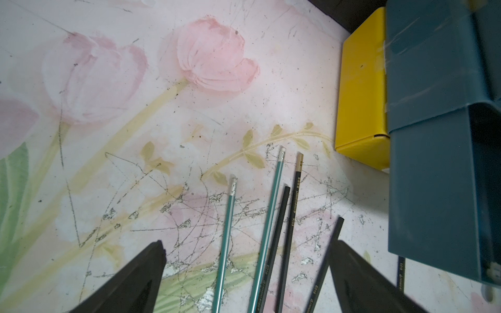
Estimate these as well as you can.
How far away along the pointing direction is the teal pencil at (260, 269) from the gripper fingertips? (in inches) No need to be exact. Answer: Approx. 2 inches
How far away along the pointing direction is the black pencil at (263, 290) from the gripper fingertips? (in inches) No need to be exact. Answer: Approx. 2 inches
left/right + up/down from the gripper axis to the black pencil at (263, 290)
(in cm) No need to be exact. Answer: Right by 2 centimeters, then down by 12 centimeters
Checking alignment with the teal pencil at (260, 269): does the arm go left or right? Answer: Right
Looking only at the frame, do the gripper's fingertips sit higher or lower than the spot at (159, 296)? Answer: Higher
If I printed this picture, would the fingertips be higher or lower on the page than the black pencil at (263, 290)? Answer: Higher
